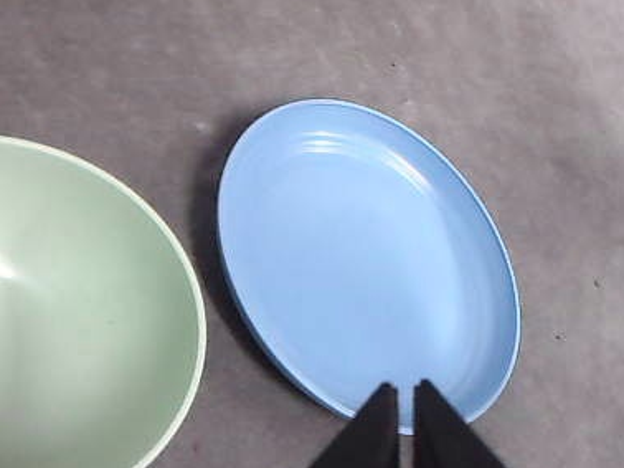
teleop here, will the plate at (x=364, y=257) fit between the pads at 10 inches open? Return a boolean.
true

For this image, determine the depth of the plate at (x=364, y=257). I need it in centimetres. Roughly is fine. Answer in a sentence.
The camera sees the plate at (x=364, y=257) at a depth of 43 centimetres.

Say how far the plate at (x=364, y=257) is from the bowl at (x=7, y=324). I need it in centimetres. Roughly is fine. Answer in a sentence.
The actual distance between the plate at (x=364, y=257) and the bowl at (x=7, y=324) is close to 19 centimetres.

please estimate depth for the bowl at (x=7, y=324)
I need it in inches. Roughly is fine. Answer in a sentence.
Along the camera's viewing axis, the bowl at (x=7, y=324) is 12 inches out.

